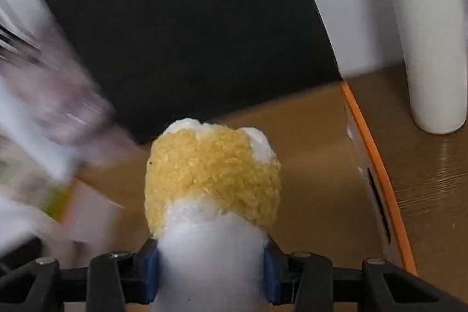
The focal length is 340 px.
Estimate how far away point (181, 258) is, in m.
0.11
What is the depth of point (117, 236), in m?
0.41
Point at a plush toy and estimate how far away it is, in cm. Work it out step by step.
Pixel: (213, 179)
Endpoints: (148, 223), (270, 228)
Size in the image = √((270 - 148)² + (228 - 223)²) = 122 px
Actual size ≈ 4.7 cm
Distance from the camera = focal length · actual size / size in the image = 340 · 4.7 / 122 = 13.1 cm
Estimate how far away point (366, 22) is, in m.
0.36
